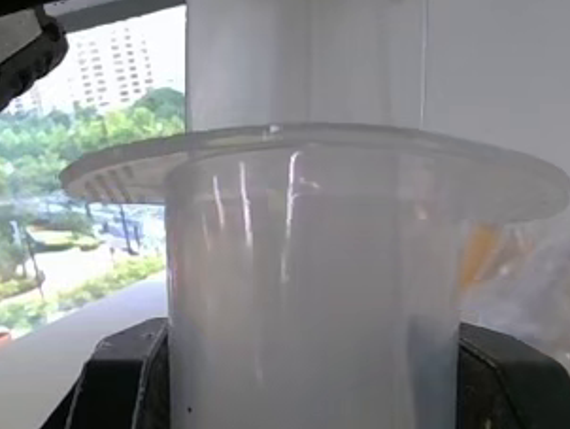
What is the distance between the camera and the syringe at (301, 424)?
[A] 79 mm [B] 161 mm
A
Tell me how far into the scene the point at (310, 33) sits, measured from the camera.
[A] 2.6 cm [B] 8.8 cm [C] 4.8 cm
B
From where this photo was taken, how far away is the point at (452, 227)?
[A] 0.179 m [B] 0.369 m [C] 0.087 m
C
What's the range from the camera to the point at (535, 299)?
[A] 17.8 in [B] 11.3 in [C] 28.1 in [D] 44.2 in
A
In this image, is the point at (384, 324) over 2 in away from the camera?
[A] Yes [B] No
A
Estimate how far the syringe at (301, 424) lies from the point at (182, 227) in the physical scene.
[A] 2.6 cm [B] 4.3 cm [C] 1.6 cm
A
